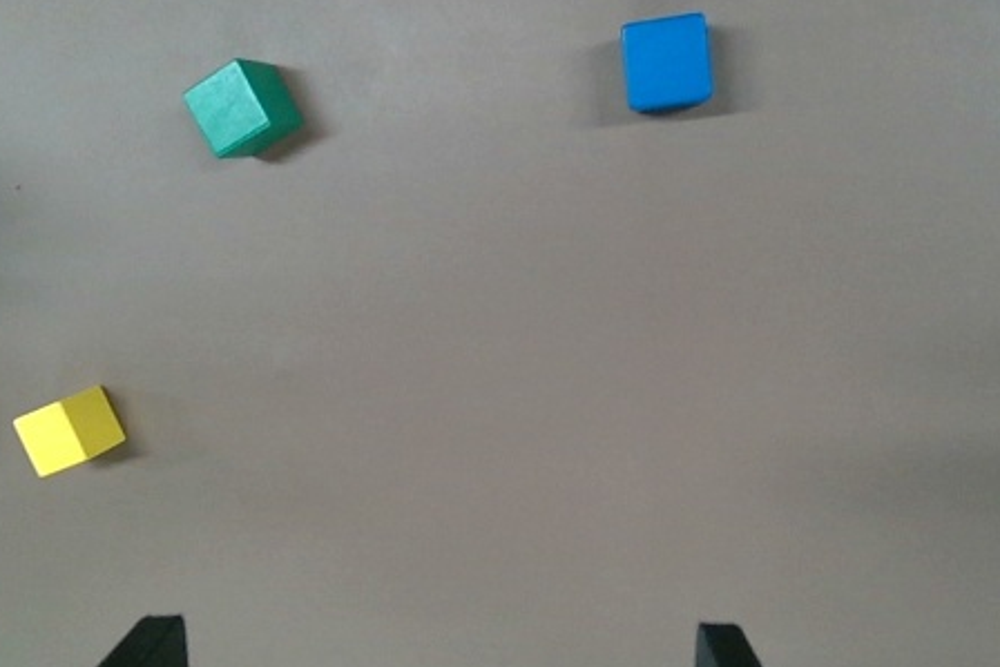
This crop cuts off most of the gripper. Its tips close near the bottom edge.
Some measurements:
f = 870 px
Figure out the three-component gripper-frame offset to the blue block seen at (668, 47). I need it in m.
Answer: right: 0.107; up: 0.183; forward: 0.358
